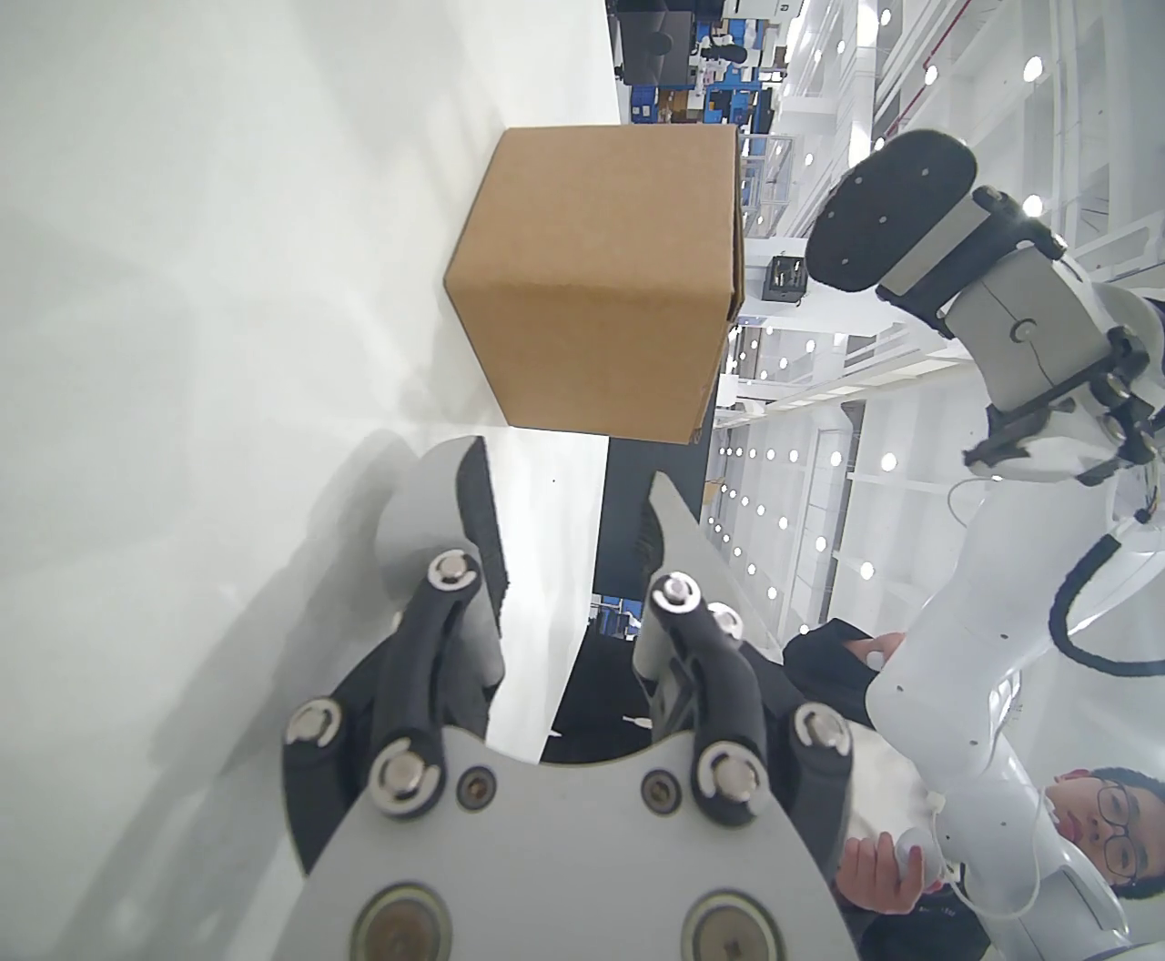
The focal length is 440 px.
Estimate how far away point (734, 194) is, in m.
0.127
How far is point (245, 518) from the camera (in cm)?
6.9
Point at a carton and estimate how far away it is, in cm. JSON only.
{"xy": [599, 292], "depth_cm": 12.0}
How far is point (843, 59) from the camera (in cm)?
483.4
